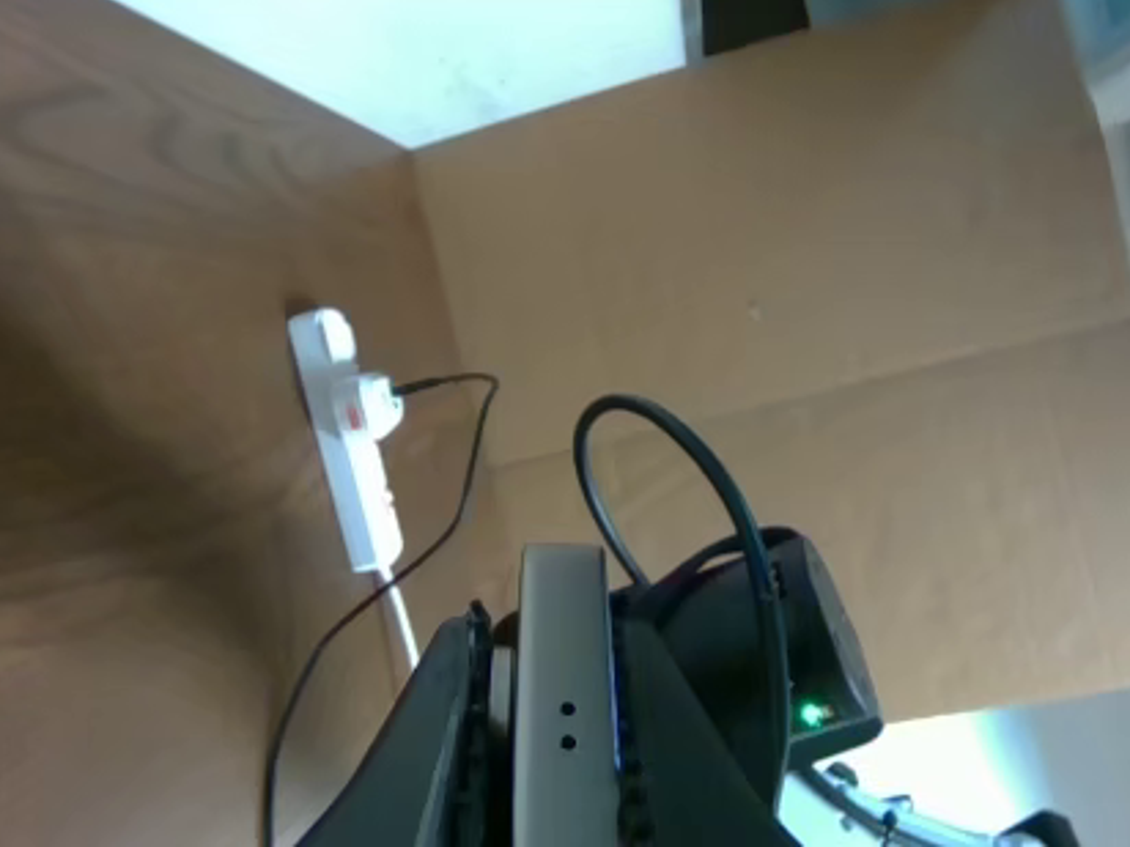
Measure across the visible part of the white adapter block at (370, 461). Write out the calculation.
True size ≈ 21.3 cm
Endpoints: (328, 309), (397, 560)
Size in pixels = √((397 − 328)² + (560 − 309)²) = 260 px
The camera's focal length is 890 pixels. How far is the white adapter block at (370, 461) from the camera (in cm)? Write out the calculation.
Depth = focal length × true size ÷ size in pixels = 890 × 21.3 ÷ 260 = 72.9 cm
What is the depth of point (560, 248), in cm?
111.0
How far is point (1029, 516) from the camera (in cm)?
101.4
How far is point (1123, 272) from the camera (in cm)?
98.9
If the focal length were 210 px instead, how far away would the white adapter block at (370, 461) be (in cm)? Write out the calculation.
Depth = focal length × true size ÷ size in pixels = 210 × 21.3 ÷ 260 = 17.2 cm
